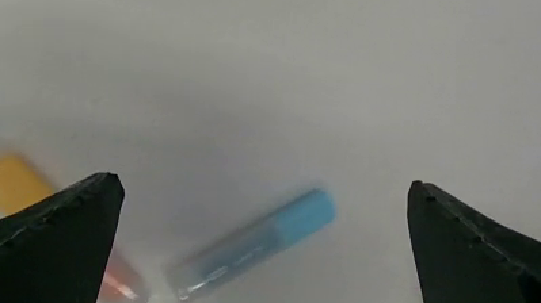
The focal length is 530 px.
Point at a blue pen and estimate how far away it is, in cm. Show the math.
Position in the image: (229, 257)
Edge pixels: (174, 288), (332, 201)
Span in pixels = √((332 - 174)² + (288 - 201)²) = 180 px
Real span ≈ 11.5 cm
Depth = focal length · real span / span in pixels = 530 · 11.5 / 180 = 33.9 cm
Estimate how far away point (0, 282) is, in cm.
8.9
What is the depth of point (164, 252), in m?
0.318
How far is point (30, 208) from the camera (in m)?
0.115
